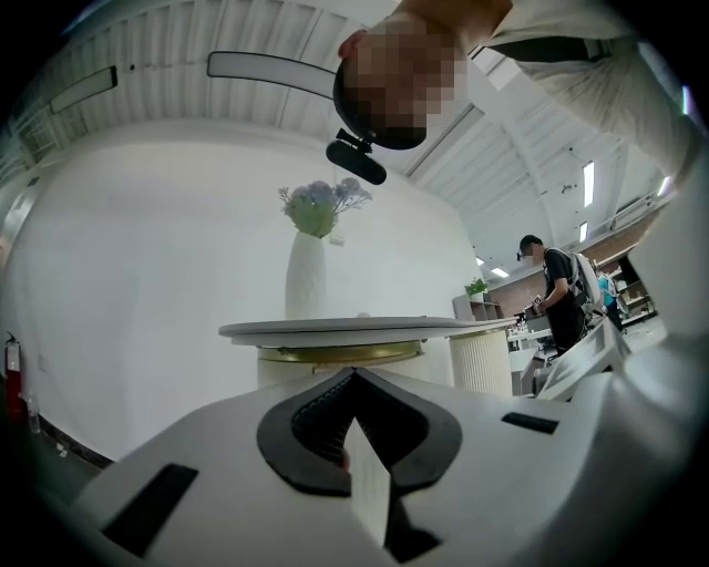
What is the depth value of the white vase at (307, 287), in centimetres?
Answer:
26.4
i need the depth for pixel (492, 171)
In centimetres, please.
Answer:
162.0
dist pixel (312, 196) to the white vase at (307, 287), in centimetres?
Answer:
17.7
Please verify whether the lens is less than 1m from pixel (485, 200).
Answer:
no
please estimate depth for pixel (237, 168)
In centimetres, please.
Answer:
79.0
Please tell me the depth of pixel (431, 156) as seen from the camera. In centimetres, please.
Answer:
150.0
